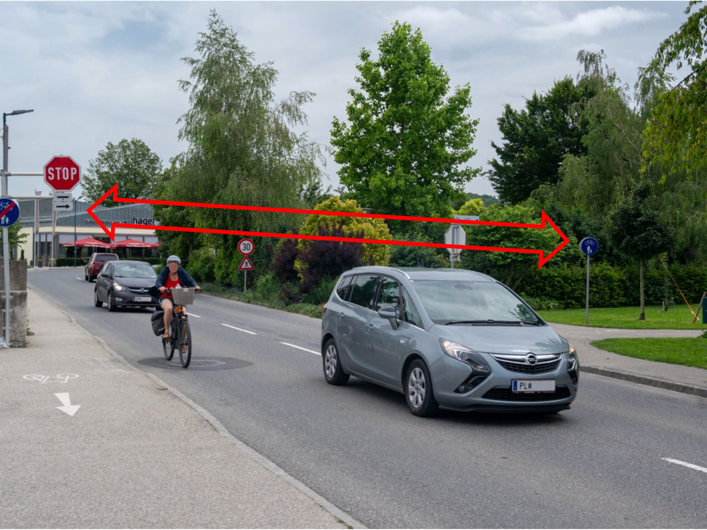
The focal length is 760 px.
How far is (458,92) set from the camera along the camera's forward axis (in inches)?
1843

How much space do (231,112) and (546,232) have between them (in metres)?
15.9

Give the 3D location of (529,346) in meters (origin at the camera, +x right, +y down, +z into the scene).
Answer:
(1.88, 0.88, 8.14)

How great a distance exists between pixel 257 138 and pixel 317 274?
1133 cm

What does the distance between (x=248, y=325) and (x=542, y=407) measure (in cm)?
1378

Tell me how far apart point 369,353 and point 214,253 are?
109 feet

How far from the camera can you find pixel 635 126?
129 feet

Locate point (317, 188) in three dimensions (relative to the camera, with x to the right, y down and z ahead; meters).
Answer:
(-2.08, -4.42, 43.77)

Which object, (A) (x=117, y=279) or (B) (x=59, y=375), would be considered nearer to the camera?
(B) (x=59, y=375)

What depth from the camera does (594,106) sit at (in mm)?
39479

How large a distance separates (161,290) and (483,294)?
5.98 m

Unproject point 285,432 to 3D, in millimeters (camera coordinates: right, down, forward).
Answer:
(-678, 1671, 7560)

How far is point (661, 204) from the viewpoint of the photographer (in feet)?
110

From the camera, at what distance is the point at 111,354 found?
13.1m

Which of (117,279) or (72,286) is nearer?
(117,279)

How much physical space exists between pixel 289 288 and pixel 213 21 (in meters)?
16.2

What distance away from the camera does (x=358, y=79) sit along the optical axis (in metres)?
46.9

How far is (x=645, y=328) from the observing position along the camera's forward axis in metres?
21.6

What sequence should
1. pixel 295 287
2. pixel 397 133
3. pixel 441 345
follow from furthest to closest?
pixel 397 133 > pixel 295 287 > pixel 441 345

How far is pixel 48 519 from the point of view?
4.63 meters

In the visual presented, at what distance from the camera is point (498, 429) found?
8005 millimetres

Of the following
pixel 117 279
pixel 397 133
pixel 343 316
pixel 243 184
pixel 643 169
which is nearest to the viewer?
pixel 343 316

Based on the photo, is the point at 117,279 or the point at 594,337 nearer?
the point at 594,337
